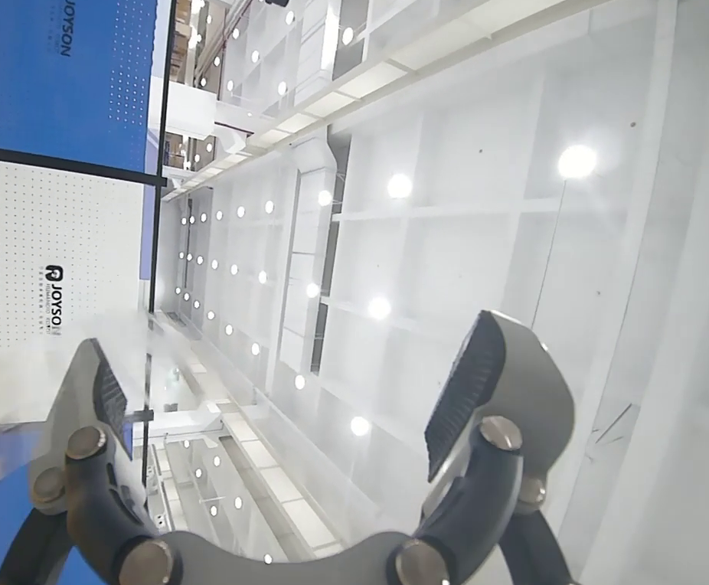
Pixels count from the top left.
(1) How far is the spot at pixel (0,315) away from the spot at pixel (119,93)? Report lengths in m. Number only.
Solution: 1.36
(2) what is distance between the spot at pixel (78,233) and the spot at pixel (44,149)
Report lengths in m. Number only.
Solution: 0.46
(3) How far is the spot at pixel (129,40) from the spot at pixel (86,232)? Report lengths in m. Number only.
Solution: 1.09
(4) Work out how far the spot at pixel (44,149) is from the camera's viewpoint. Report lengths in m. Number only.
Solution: 1.70
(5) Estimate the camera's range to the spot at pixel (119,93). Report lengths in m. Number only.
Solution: 1.86
